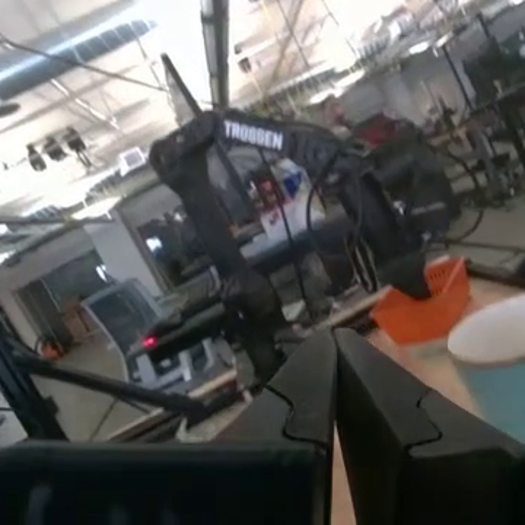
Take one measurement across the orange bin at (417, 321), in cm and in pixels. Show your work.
True size ≈ 14.3 cm
Edge pixels: (386, 332), (468, 280)
Size in pixels = √((468 - 386)² + (332 - 280)²) = 97 px
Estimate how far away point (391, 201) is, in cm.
59.7
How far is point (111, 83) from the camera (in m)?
3.834
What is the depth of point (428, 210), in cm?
60.3
